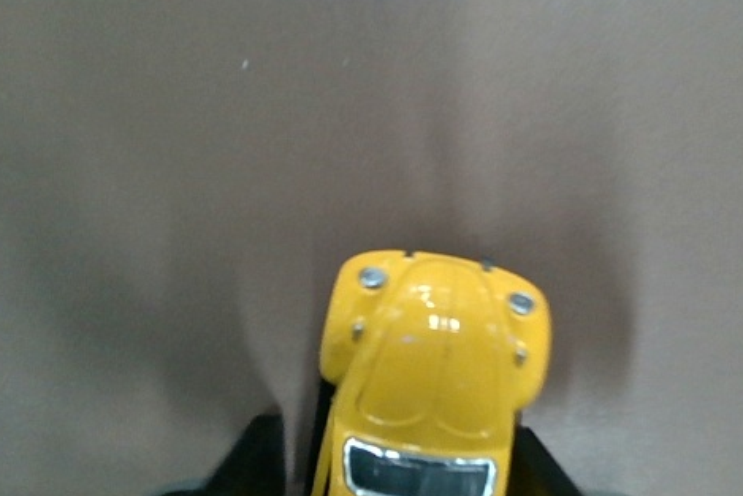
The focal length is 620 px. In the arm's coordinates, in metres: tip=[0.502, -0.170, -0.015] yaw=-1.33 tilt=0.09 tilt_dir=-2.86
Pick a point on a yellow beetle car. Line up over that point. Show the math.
Yellow beetle car: pixel (436, 341)
Going straight down, the gripper lands at: (397, 449)
Error right in the image ≈ 0.011 m
Error up in the image ≈ 0.048 m
Image right, in the arm's axes = (cos(yaw), sin(yaw)) = (cos(-1.33), sin(-1.33)) = (0.238, -0.971)
Image up, in the arm's axes = (-sin(yaw), cos(yaw)) = (0.971, 0.238)
Move = error right × image right + error up × image up = 0.011 × (0.238, -0.971) + 0.048 × (0.971, 0.238) = (0.049, 0.001) m
Target = tip + move = (0.502, -0.170) + (0.049, 0.001) = (0.551, -0.169) m
Length of the move = √(0.049² + 0.001²) = 0.049 m
Already lined up (within 0.02 m)? 0.049 ≥ 0.02, so no
